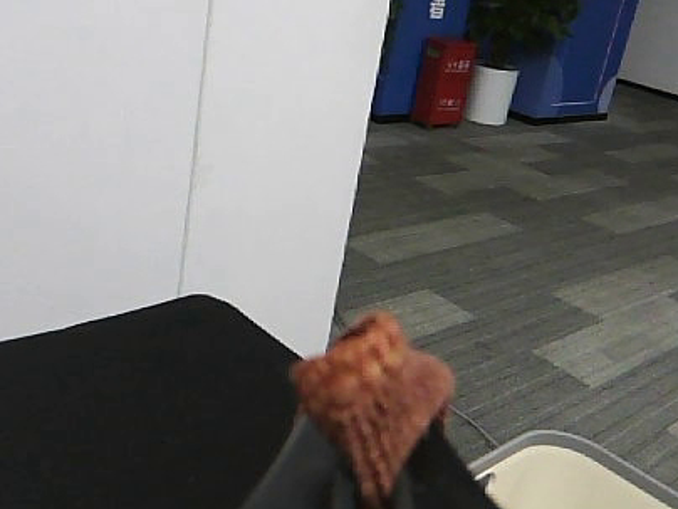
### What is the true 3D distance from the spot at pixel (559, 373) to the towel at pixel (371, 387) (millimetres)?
It's about 2747 mm.

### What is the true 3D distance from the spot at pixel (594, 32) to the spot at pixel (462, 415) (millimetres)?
It's about 4324 mm.

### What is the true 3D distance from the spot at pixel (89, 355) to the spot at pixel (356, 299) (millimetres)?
It's about 1930 mm.

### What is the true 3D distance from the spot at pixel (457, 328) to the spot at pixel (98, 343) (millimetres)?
It's about 1931 mm.

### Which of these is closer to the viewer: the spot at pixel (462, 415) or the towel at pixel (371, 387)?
That would be the towel at pixel (371, 387).

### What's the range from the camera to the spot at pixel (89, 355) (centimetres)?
The depth is 109.6 cm.

